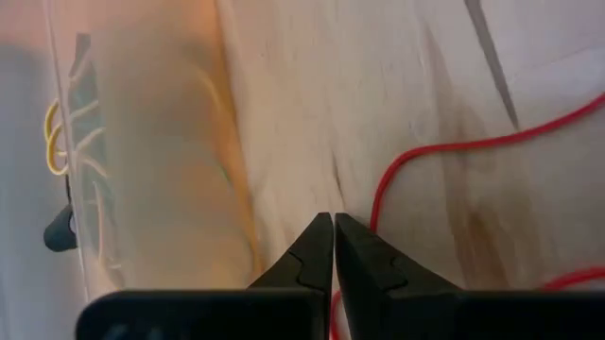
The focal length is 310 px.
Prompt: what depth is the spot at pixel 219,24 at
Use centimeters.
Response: 14.5 centimeters

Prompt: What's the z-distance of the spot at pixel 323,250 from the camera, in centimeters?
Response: 7.5 centimeters

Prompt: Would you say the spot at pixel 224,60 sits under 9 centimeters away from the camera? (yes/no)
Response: no

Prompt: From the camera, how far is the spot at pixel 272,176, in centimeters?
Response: 13.2 centimeters

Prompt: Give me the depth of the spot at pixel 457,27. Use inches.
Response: 3.4 inches

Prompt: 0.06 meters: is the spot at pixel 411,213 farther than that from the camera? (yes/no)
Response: yes

